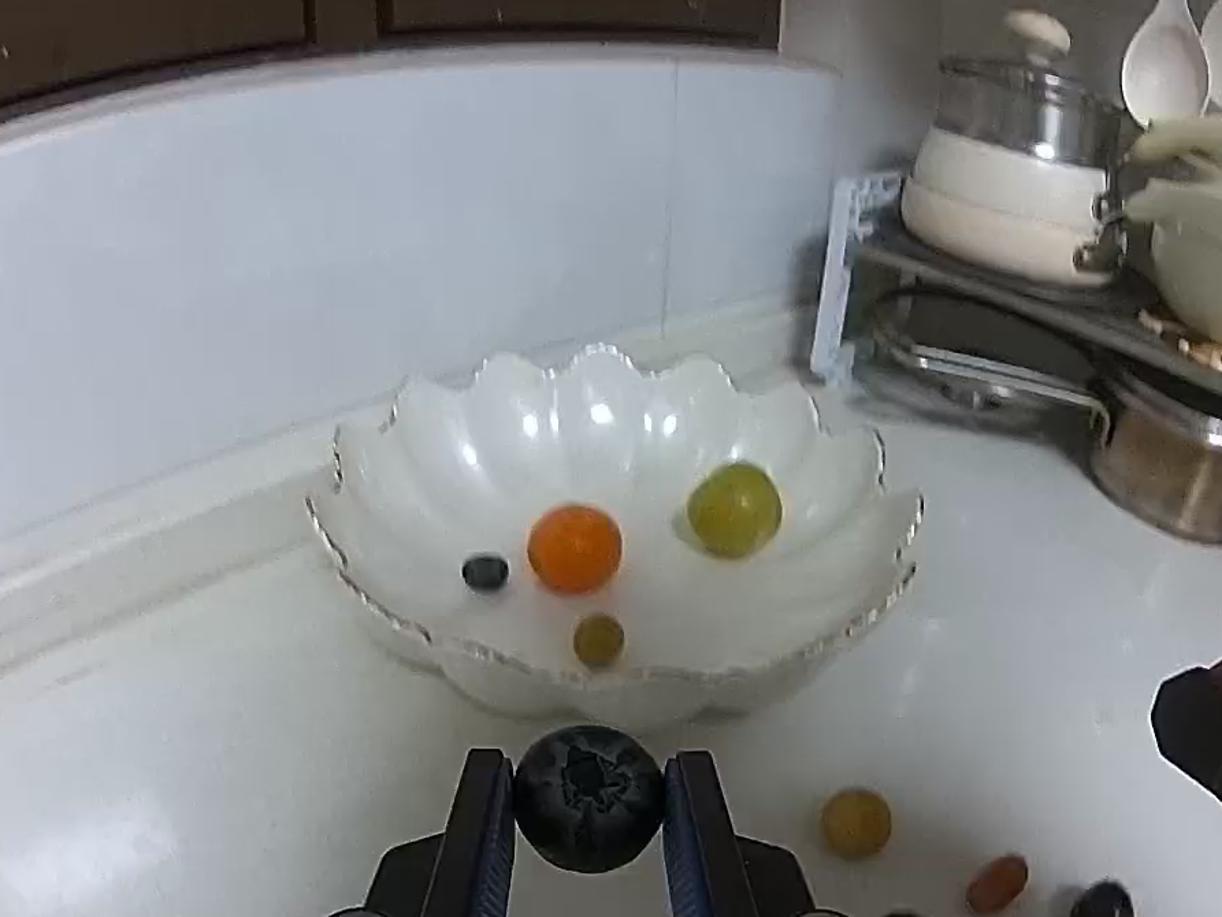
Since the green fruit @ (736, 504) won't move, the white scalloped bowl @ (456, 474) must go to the right in the image to meet it.
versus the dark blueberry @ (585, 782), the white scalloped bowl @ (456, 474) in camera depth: farther
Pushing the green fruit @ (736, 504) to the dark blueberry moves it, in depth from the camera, closer
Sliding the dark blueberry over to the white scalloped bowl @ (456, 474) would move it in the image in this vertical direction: up.
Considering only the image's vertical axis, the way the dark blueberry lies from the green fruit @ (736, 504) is down.
